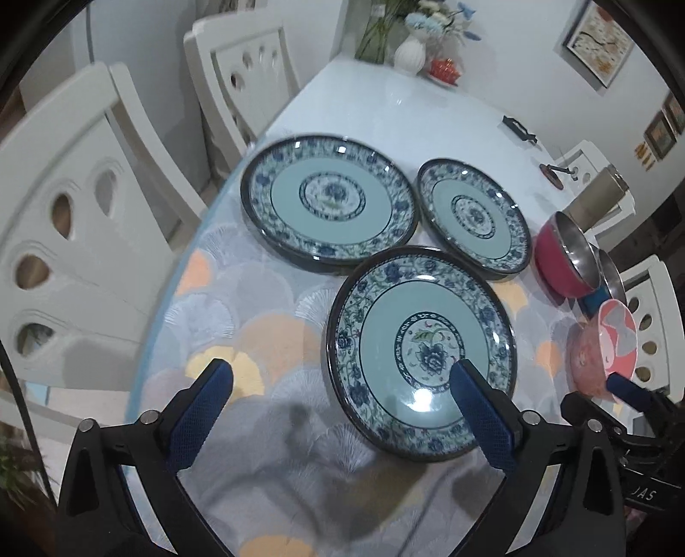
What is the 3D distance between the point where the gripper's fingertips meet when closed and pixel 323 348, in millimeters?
57

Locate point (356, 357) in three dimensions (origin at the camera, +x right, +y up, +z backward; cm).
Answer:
(1.2, -5.0, -18.0)

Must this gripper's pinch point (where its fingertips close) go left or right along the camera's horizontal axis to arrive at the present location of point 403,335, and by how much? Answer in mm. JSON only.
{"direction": "right", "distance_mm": 50}

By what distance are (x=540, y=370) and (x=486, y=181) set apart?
0.852 ft

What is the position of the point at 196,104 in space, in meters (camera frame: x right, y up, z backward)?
(-0.596, 0.758, -0.783)

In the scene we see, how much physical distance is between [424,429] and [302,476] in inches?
3.70

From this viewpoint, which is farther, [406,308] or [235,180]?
[235,180]

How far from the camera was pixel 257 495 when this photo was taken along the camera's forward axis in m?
0.13

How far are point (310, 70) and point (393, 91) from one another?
26.6cm

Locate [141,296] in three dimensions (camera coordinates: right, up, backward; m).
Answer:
(-0.240, -0.012, -0.253)

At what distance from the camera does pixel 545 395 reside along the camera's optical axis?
201mm

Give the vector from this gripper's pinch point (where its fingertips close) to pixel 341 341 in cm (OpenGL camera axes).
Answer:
(0.2, -0.3, -4.7)

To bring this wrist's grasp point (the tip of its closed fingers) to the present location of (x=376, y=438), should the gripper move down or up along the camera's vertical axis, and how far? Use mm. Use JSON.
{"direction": "down", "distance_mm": 62}

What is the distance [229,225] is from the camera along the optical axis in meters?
0.21

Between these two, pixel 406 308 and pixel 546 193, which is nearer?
pixel 406 308

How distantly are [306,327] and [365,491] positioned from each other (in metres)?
0.13

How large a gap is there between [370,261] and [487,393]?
13.9 cm

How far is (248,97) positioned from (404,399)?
1.715 feet

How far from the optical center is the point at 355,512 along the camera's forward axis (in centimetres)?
13.4

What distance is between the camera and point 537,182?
1.440 feet

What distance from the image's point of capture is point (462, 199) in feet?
0.97

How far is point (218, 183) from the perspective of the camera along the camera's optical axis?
118.8cm

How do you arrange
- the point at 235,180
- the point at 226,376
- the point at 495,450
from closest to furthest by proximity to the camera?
the point at 495,450, the point at 226,376, the point at 235,180

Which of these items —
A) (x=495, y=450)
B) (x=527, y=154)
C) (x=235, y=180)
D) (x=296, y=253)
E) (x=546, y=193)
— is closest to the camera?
(x=495, y=450)

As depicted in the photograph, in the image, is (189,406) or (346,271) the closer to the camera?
(189,406)

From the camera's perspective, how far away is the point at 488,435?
0.07 m

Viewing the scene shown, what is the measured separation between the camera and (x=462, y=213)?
281mm
